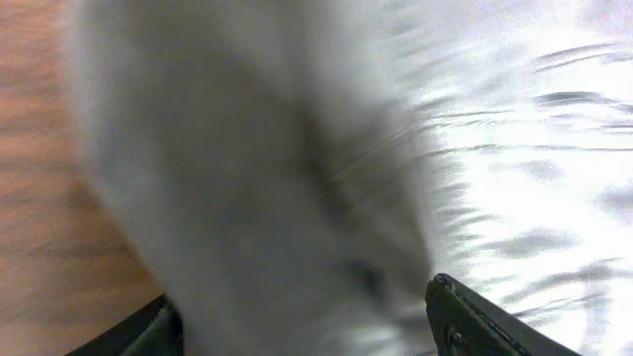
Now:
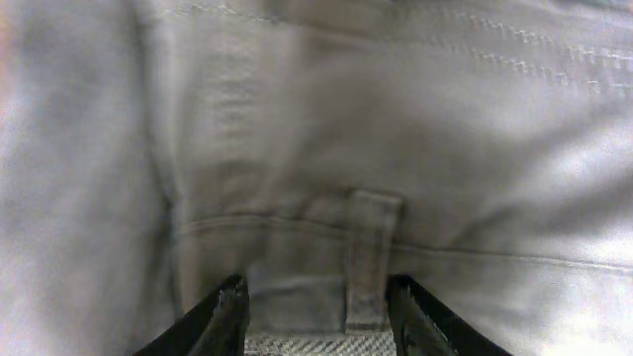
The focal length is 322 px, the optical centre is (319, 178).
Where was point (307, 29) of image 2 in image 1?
[237, 104]
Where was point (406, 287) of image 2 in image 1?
on the gripper
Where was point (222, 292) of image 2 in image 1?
on the gripper
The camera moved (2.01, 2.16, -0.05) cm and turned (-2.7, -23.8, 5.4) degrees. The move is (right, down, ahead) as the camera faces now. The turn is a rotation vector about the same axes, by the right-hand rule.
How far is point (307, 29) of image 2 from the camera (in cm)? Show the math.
Same point in image 1: (237, 104)
Lens distortion: small
With the camera's turn undone = (237, 104) rotated by (2.7, 23.8, -5.4) degrees = (365, 91)
Parallax in y = 91 − 29 = 62 px
Pixels from centre = 91 − 178 = -87 px
Depth = (focal length × move down − pixels from centre × move ahead) ÷ parallax = (322 × 2.16 − (-87) × (-0.05)) ÷ 62 = (695.52 − 4.35) ÷ 62 = 691.17 ÷ 62 = 11.1 cm
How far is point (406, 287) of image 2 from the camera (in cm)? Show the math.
Same point in image 1: it moves with the camera, so can't triangulate
Estimated depth ≈ 8.1 cm
